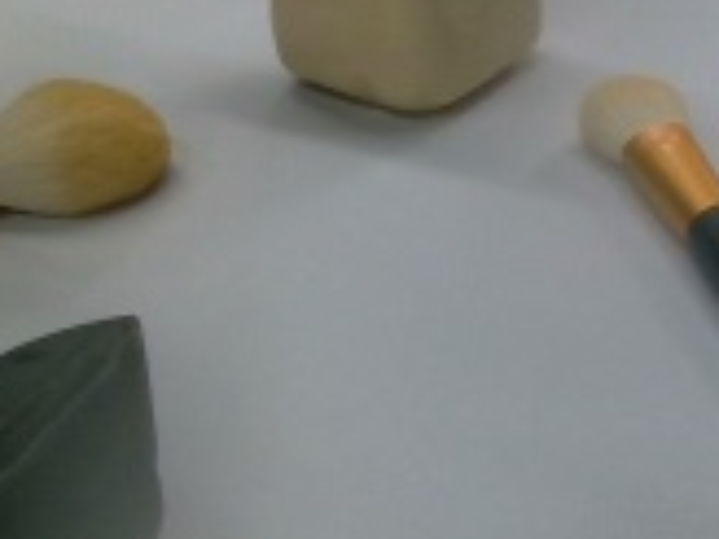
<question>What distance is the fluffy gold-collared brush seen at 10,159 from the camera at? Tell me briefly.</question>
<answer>It's 306 millimetres away.</answer>
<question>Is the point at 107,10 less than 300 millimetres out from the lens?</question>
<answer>no</answer>
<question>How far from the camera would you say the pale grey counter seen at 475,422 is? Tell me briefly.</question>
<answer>217 millimetres.</answer>
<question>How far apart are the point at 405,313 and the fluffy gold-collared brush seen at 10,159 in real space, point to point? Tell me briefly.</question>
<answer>The distance is about 134 millimetres.</answer>
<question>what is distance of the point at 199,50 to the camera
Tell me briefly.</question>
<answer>About 406 millimetres.</answer>
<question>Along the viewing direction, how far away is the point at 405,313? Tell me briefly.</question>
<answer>252 millimetres, roughly.</answer>
